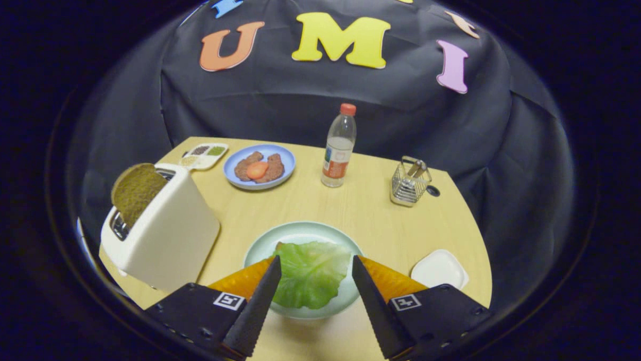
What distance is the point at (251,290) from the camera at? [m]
0.075 m
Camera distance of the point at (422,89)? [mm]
498 mm
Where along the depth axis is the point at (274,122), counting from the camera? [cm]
67.5 cm
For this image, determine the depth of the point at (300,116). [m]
0.658 m
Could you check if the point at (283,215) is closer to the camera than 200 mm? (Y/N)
N
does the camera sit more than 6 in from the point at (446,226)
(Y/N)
Y
